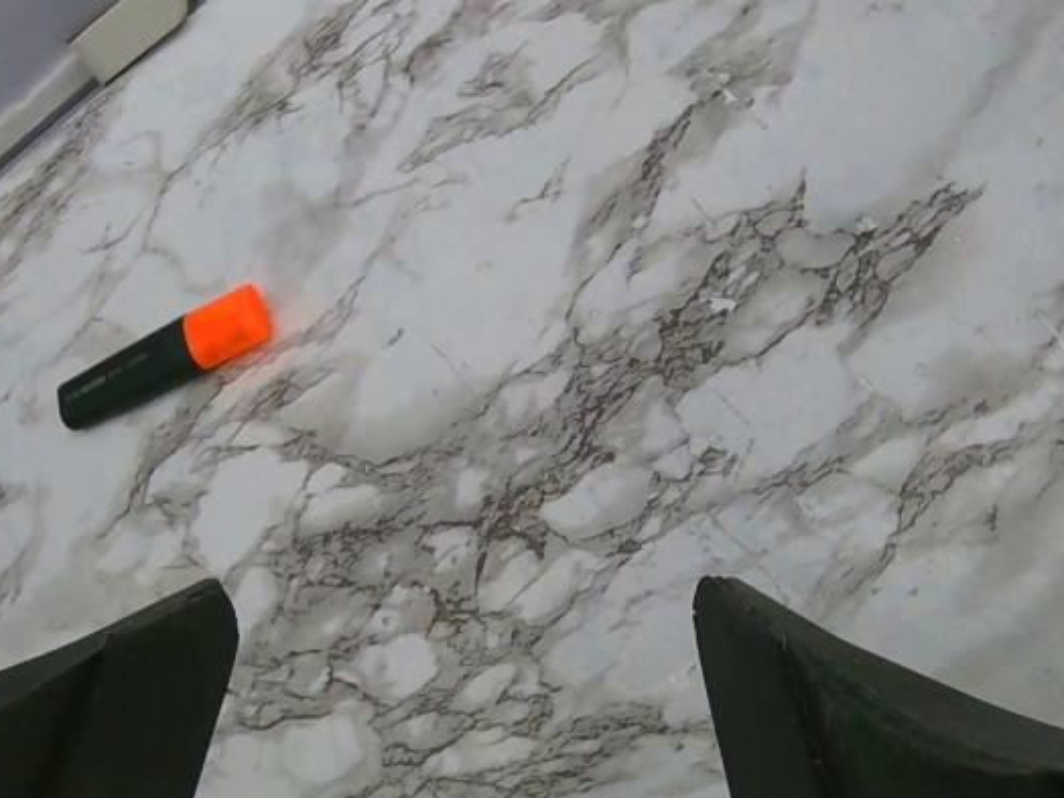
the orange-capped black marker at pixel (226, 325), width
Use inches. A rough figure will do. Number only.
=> 1
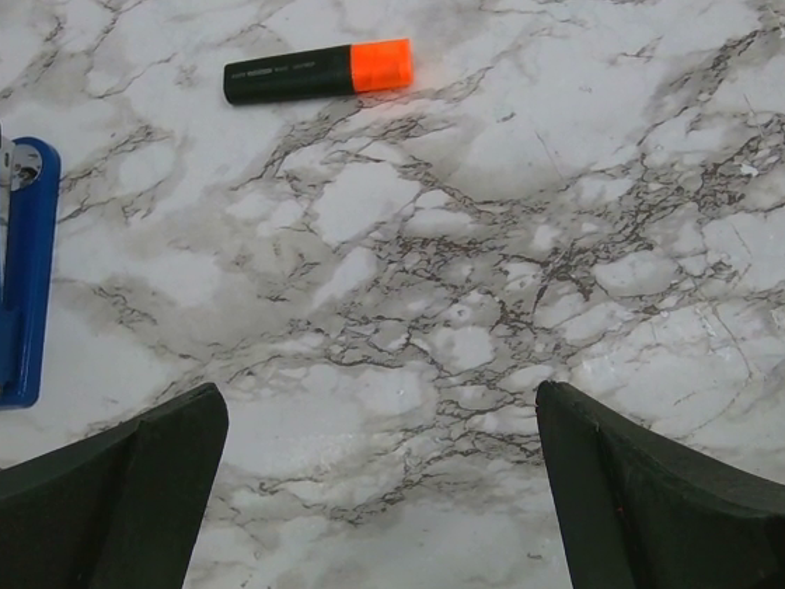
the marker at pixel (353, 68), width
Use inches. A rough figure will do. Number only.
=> 1
